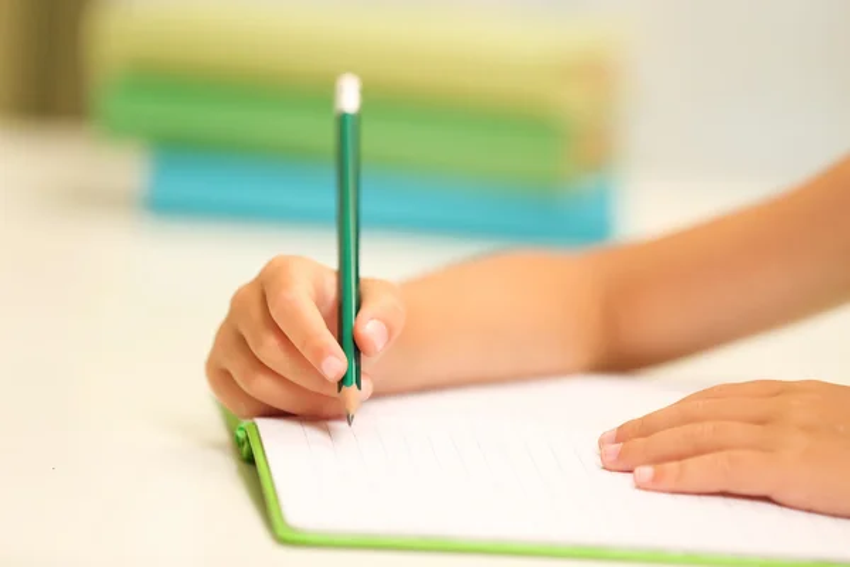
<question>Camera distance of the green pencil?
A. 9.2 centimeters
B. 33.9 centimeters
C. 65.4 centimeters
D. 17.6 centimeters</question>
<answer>C.</answer>
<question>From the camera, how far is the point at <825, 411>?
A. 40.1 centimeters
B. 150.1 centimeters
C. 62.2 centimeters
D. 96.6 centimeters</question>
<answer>C.</answer>
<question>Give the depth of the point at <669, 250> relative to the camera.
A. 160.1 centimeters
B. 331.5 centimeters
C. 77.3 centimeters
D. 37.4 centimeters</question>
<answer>C.</answer>
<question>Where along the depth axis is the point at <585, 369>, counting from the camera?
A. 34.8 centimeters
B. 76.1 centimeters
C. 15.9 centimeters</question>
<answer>B.</answer>
